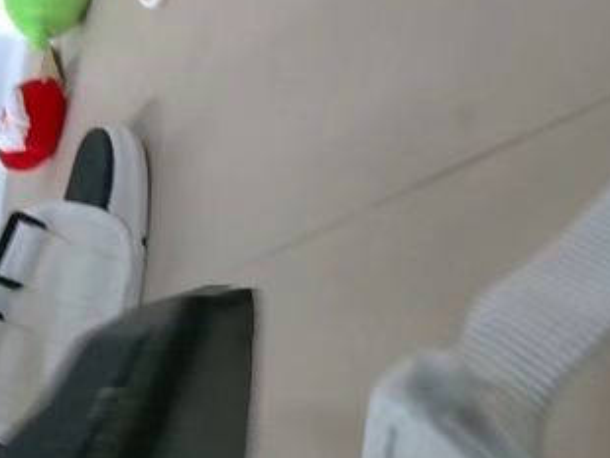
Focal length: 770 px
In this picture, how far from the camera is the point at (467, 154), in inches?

6.8 inches.

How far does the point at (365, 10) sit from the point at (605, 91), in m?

0.106 metres.

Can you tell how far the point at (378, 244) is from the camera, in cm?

19.9 centimetres.

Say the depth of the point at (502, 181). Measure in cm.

15.9 centimetres.

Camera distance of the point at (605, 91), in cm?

13.5 centimetres.

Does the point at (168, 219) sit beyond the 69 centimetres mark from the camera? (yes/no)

No.

